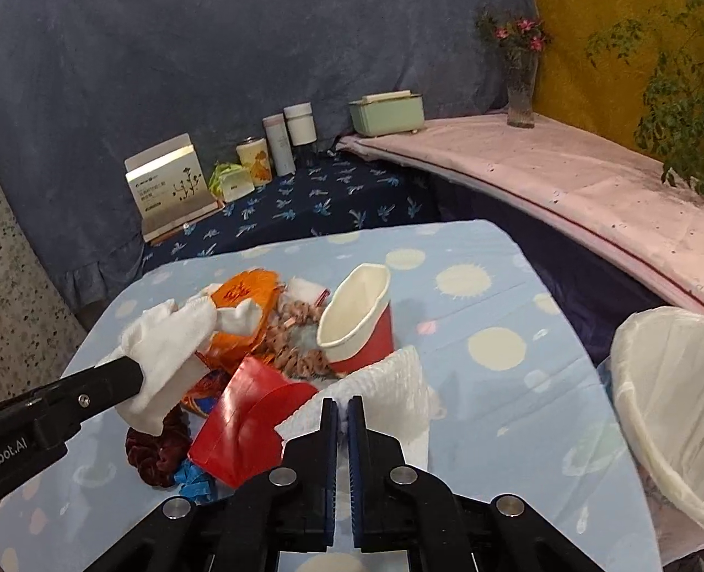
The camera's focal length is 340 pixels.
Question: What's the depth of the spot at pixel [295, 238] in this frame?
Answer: Approximately 72.1 cm

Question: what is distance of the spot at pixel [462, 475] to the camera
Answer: Approximately 19.9 cm

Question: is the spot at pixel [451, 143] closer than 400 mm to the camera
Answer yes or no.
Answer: No

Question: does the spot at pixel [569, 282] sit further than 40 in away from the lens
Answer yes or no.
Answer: No

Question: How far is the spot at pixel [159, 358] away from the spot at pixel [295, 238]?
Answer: Approximately 59.5 cm

